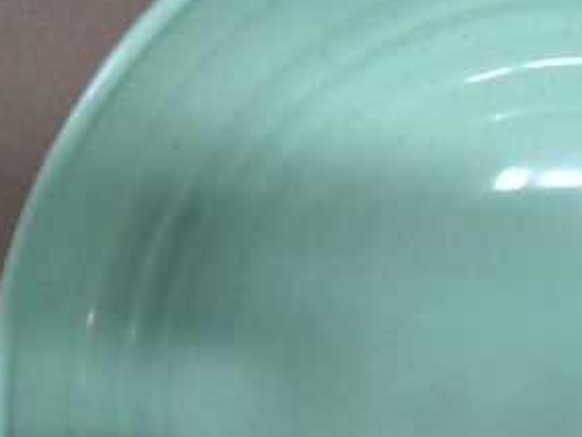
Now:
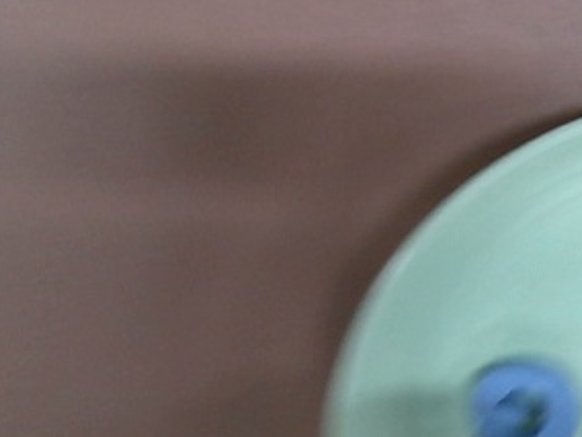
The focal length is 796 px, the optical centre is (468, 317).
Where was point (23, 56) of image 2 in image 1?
out of view
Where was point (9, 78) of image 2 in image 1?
out of view
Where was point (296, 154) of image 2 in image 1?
out of view
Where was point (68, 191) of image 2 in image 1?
out of view
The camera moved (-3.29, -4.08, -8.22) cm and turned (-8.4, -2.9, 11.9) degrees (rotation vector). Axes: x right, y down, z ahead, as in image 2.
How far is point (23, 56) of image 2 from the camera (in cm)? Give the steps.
Match in image 1: out of view, so can't triangulate
Depth by eye ≈ 20.9 cm
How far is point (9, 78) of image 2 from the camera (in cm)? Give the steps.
Match in image 1: out of view, so can't triangulate
Depth by eye ≈ 21.1 cm
